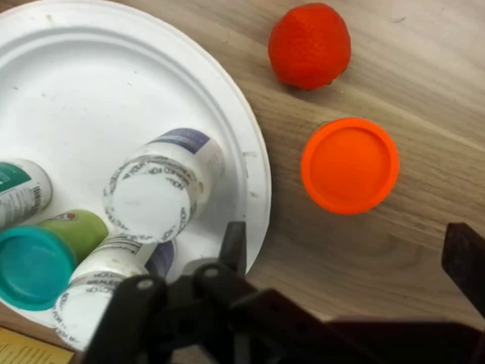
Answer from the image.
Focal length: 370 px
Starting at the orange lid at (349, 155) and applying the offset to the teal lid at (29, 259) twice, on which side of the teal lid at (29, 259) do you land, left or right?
Left
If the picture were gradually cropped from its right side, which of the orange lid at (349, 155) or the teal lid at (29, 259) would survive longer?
The teal lid
